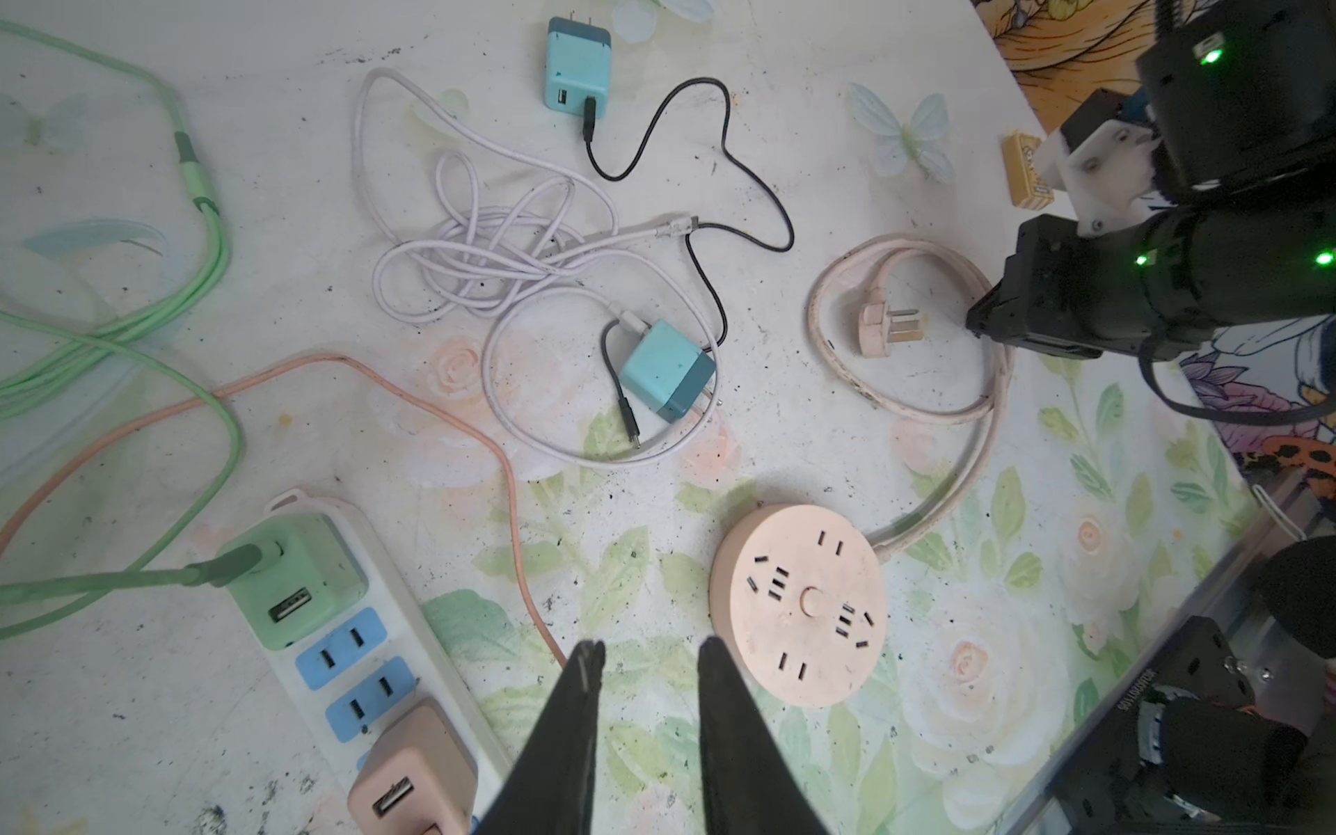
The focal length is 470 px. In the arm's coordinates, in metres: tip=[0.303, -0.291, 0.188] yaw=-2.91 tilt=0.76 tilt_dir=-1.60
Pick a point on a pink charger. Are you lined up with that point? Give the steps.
Pink charger: pixel (412, 773)
Where the gripper would land if lowered straight down: (569, 585)
Gap right in the image ≈ -0.059 m
Gap up in the image ≈ -0.050 m
Image right, in the arm's axes = (cos(yaw), sin(yaw)) = (cos(-2.91), sin(-2.91)) = (-0.973, -0.230)
Image up, in the arm's axes = (-sin(yaw), cos(yaw)) = (0.230, -0.973)
Move = gap right * image right + gap up * image up = -0.059 * (-0.973, -0.230) + (-0.050) * (0.230, -0.973) = (0.046, 0.062) m
Target = tip + move = (0.303, -0.291) + (0.046, 0.062) = (0.349, -0.229) m
Distance to move = sqrt(0.046^2 + 0.062^2) = 0.077 m
Lined up (within 0.02 m)? 0.077 >= 0.02, so no
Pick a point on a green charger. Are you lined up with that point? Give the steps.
Green charger: pixel (303, 571)
Where the gripper would land if lowered straight down: (569, 585)
Gap right in the image ≈ -0.102 m
Gap up in the image ≈ 0.014 m
Image right, in the arm's axes = (cos(yaw), sin(yaw)) = (cos(-2.91), sin(-2.91)) = (-0.973, -0.230)
Image up, in the arm's axes = (-sin(yaw), cos(yaw)) = (0.230, -0.973)
Move = gap right * image right + gap up * image up = -0.102 * (-0.973, -0.230) + 0.014 * (0.230, -0.973) = (0.102, 0.010) m
Target = tip + move = (0.303, -0.291) + (0.102, 0.010) = (0.405, -0.281) m
Distance to move = sqrt(0.102^2 + 0.010^2) = 0.102 m
Lined up (within 0.02 m)? 0.102 >= 0.02, so no
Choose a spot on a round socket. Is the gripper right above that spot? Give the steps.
Round socket: pixel (799, 604)
Where the gripper would land if lowered straight down: (569, 585)
Gap right in the image ≈ 0.124 m
Gap up in the image ≈ -0.010 m
Image right, in the arm's axes = (cos(yaw), sin(yaw)) = (cos(-2.91), sin(-2.91)) = (-0.973, -0.230)
Image up, in the arm's axes = (-sin(yaw), cos(yaw)) = (0.230, -0.973)
Move = gap right * image right + gap up * image up = 0.124 * (-0.973, -0.230) + (-0.010) * (0.230, -0.973) = (-0.123, -0.019) m
Target = tip + move = (0.303, -0.291) + (-0.123, -0.019) = (0.180, -0.310) m
Distance to move = sqrt((-0.123)^2 + (-0.019)^2) = 0.124 m
Lined up (within 0.02 m)? 0.124 >= 0.02, so no
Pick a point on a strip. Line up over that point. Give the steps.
Strip: pixel (353, 644)
Where the gripper would land if lowered straight down: (569, 585)
Gap right in the image ≈ -0.095 m
Gap up in the image ≈ -0.018 m
Image right, in the arm's axes = (cos(yaw), sin(yaw)) = (cos(-2.91), sin(-2.91)) = (-0.973, -0.230)
Image up, in the arm's axes = (-sin(yaw), cos(yaw)) = (0.230, -0.973)
Move = gap right * image right + gap up * image up = -0.095 * (-0.973, -0.230) + (-0.018) * (0.230, -0.973) = (0.088, 0.039) m
Target = tip + move = (0.303, -0.291) + (0.088, 0.039) = (0.391, -0.252) m
Distance to move = sqrt(0.088^2 + 0.039^2) = 0.096 m
Lined up already (within 0.02 m)? 0.096 >= 0.02, so no
